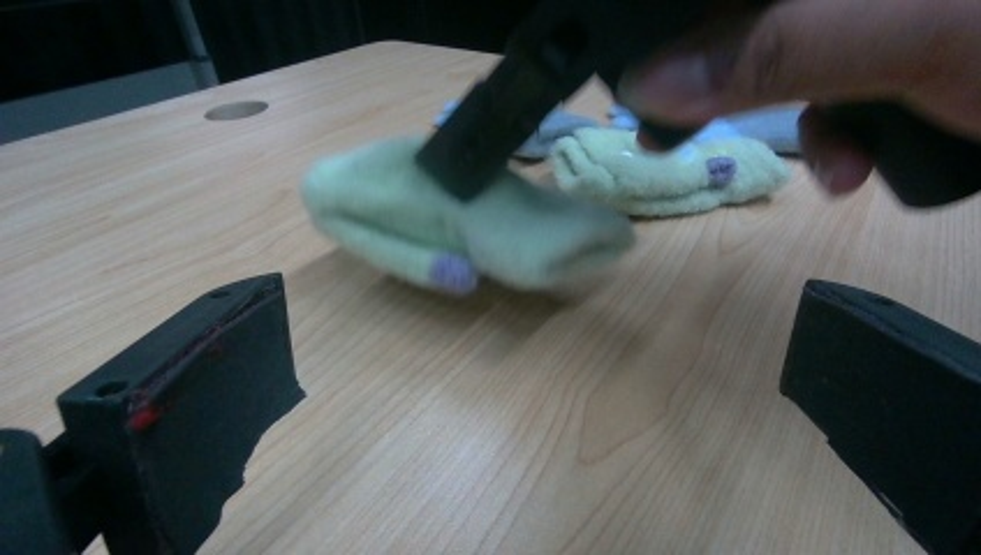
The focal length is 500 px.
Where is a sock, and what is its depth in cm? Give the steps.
Location: (716, 172)
Endpoints: (553, 168), (784, 182)
Size in the image = sqrt((784 - 553)^2 + (182 - 168)^2) = 231 px
True size ≈ 11.9 cm
Distance = focal length * true size / size in the image = 500 * 11.9 / 231 = 25.8 cm
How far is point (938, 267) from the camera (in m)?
0.211
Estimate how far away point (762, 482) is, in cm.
13.7
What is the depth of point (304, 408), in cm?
16.3
